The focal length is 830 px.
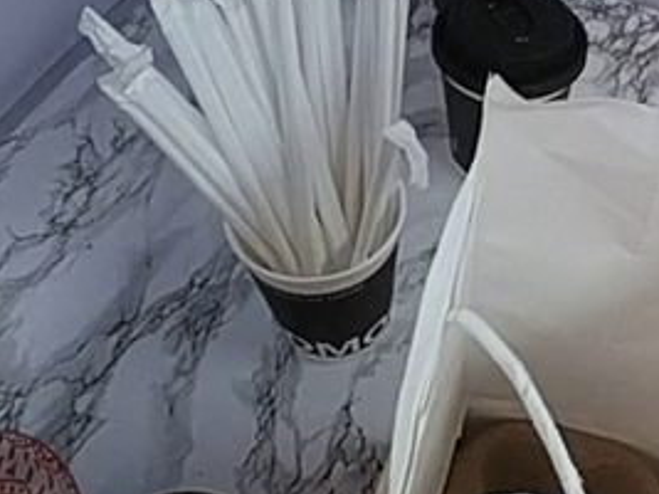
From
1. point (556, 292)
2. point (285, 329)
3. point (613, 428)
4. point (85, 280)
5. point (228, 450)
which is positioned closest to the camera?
point (556, 292)

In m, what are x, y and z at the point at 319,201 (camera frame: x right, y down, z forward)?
(-0.005, -0.022, 0.410)

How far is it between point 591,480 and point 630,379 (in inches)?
3.12

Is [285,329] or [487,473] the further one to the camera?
[285,329]

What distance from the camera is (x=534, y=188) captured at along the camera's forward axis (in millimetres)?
243

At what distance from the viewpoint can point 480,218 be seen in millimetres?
259

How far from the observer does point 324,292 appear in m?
0.39

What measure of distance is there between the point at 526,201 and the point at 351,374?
241mm

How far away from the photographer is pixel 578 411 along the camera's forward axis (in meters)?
0.37

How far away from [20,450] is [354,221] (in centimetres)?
21.4

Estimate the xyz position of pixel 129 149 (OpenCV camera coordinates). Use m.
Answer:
(-0.144, -0.070, 0.587)

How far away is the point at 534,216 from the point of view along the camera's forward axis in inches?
9.97

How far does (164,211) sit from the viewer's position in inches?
21.64

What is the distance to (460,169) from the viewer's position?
0.54 metres

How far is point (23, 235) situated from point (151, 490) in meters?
0.21

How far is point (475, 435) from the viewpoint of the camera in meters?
0.40

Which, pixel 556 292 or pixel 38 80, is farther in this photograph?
pixel 38 80

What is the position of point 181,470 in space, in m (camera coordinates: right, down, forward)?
(-0.083, 0.122, 0.445)

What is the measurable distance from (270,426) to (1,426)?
0.549ft

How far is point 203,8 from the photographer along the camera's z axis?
0.34 metres

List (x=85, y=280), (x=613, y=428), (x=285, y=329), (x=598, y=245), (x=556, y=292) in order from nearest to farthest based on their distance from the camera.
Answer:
1. (x=598, y=245)
2. (x=556, y=292)
3. (x=613, y=428)
4. (x=285, y=329)
5. (x=85, y=280)

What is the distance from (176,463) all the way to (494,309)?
0.740 feet
